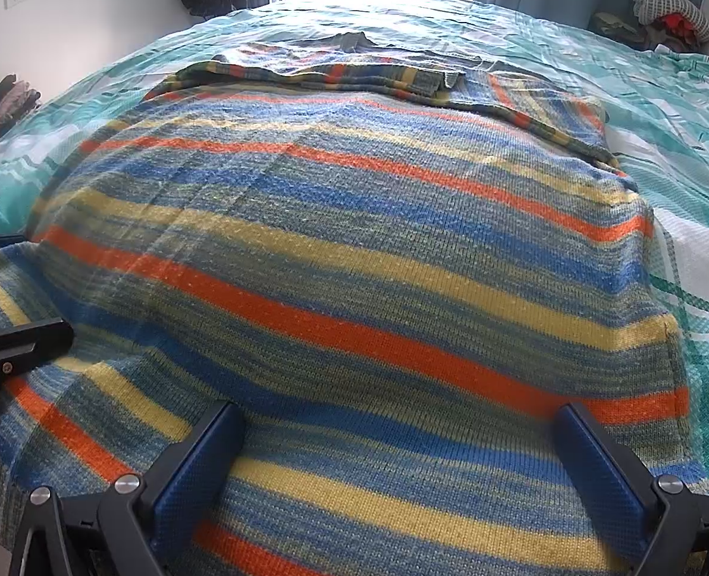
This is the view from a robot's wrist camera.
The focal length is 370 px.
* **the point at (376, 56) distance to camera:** 12.3 in
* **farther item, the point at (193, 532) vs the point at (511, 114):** the point at (511, 114)
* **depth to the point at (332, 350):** 4.2 in
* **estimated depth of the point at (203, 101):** 9.1 in
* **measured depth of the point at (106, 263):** 5.0 in
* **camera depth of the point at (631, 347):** 3.6 in
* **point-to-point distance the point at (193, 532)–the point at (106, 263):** 4.4 in
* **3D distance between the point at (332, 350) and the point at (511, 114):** 8.4 in
